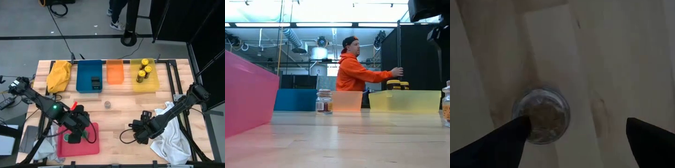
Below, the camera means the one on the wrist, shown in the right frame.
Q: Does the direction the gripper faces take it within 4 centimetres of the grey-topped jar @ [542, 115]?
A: yes
